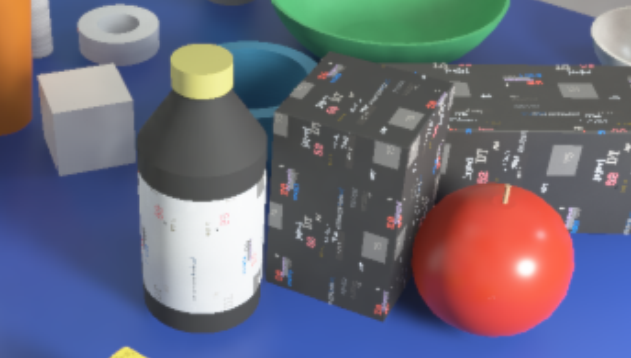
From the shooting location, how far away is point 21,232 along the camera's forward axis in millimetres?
642

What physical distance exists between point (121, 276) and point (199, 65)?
15.8cm

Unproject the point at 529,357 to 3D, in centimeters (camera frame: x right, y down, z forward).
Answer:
(11.3, 9.5, 58.5)

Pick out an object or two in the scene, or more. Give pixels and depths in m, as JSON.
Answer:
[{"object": "block", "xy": [87, 118], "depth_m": 0.674}, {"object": "box", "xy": [354, 180], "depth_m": 0.555}]

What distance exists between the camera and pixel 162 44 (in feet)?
2.744

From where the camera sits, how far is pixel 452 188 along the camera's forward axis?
64.9 centimetres

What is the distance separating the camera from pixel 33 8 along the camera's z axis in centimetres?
78.4

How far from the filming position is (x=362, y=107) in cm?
56.0

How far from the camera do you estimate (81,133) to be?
26.73 inches

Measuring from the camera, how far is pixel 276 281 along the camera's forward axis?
616 millimetres

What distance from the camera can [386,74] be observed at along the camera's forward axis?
23.14 inches

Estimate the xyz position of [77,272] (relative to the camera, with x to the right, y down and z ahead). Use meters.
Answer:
(-0.137, 0.053, 0.615)
